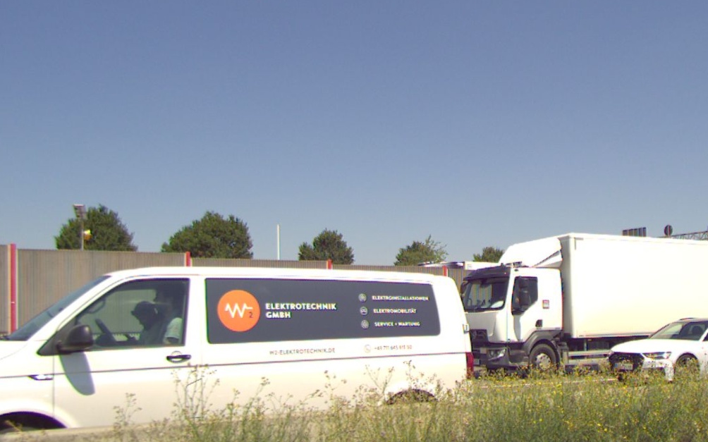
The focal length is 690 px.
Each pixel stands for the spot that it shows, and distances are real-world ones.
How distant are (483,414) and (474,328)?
373 centimetres

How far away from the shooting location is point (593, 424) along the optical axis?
3.52m

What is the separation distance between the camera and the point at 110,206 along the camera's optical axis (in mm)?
77080

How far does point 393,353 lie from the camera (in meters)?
6.90

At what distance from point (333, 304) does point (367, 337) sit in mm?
455

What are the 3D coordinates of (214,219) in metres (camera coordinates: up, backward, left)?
(-0.03, -78.60, 14.88)

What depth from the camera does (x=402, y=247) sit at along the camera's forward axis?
245 feet

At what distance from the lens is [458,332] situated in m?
7.24

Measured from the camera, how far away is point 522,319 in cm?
763

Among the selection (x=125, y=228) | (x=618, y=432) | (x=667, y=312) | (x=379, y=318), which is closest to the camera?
(x=618, y=432)

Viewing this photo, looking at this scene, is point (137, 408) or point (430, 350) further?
point (430, 350)

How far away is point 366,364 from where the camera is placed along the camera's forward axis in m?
6.74

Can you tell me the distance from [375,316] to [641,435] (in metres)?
3.57

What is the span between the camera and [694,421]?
3.73 meters

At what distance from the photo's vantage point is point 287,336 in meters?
6.53

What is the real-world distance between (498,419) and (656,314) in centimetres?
1615

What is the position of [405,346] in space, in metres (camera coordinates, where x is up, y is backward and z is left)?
(-1.22, -6.95, -0.52)

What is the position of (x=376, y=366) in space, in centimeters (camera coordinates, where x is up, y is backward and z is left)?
(-138, -678, -22)

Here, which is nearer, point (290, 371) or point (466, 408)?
point (466, 408)

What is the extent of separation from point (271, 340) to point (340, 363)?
0.71 metres

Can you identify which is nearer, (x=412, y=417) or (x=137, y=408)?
(x=412, y=417)

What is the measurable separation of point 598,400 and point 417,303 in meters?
3.41

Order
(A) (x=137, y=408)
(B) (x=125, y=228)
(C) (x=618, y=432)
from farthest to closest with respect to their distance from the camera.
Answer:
(B) (x=125, y=228), (A) (x=137, y=408), (C) (x=618, y=432)
